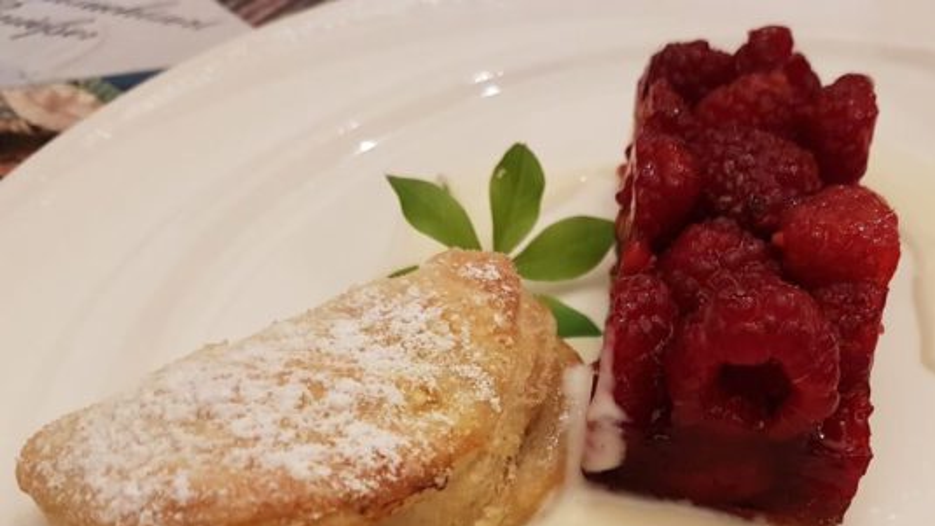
To grasp the red raspberry at pixel (754,362), the gripper must open about 2.2 cm.
The mint leaf garnish at pixel (512,228) has a depth from the camera of 24.2 cm.
The z-distance from the camera to the red raspberry at pixel (754,362) is 19.7 cm.
Measured from the camera, the golden brown pastry crust at pixel (322,446) is 18.6 cm away.
